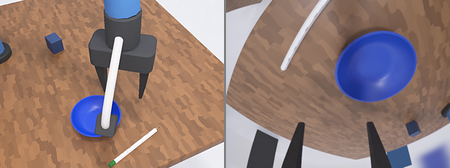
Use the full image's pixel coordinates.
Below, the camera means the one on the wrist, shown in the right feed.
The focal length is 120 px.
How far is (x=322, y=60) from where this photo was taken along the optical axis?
167 millimetres

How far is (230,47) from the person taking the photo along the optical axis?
804mm

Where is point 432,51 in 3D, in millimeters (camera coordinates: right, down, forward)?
(166, -57, 151)

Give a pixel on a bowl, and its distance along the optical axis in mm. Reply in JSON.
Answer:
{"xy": [375, 66], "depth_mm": 171}

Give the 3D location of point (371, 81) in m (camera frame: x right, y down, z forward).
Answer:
(0.056, -0.003, 0.189)

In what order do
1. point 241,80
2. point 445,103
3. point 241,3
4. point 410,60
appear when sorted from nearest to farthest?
point 410,60 → point 241,80 → point 445,103 → point 241,3

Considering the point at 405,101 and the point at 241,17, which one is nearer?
the point at 405,101

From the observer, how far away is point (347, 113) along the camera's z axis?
262mm

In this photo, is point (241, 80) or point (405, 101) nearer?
point (241, 80)

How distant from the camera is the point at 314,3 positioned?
112mm

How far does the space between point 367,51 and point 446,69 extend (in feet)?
0.666

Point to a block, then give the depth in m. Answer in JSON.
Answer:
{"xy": [413, 128], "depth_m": 0.298}

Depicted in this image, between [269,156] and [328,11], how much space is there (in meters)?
2.958

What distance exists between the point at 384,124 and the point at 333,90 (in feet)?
0.685

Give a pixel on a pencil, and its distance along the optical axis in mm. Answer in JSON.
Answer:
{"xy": [303, 32], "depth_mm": 129}

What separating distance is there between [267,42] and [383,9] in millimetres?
166

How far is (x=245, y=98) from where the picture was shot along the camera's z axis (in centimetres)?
22.7

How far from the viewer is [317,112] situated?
10.09 inches

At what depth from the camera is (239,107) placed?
25.6 centimetres

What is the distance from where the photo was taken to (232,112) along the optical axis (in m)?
1.669
